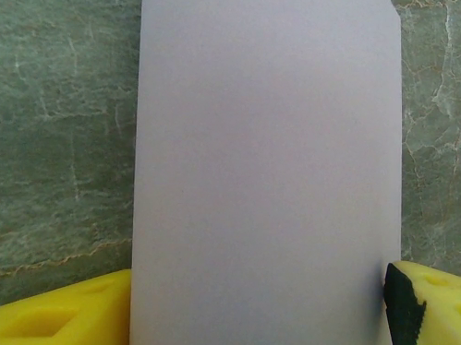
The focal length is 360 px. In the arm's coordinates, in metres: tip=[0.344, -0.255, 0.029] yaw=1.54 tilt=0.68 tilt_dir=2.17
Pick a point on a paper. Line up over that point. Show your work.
Paper: at (267, 226)
Going straight down, the gripper lands at: (270, 282)
Offset right in the picture: about -0.011 m
Offset up in the picture: about 0.021 m
Picture right, in the arm's axes = (cos(yaw), sin(yaw)) = (cos(1.54), sin(1.54)) = (0.031, 1.000)
Picture up, in the arm's axes = (-sin(yaw), cos(yaw)) = (-1.000, 0.031)
Move = offset right * picture right + offset up * picture up = -0.011 * (0.031, 1.000) + 0.021 * (-1.000, 0.031) = (-0.021, -0.010) m
Target = tip + move = (0.344, -0.255) + (-0.021, -0.010) = (0.323, -0.265) m
Distance to move = sqrt((-0.021)^2 + (-0.010)^2) = 0.023 m
Lined up to begin with (within 0.02 m)? 0.023 >= 0.02, so no
